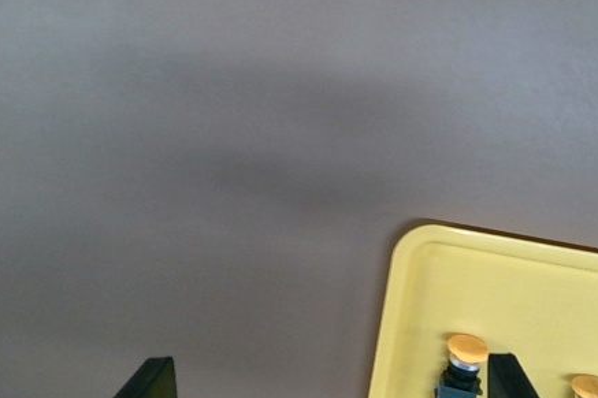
From the wrist camera, does the yellow button at (465, 346) show up left or right of the gripper? Format: JSON
Answer:
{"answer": "right"}
Would a 0.1 m advance of the TCP along its approach vector fall short of the yellow button at (465, 346)? Format: JSON
Answer:
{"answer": true}
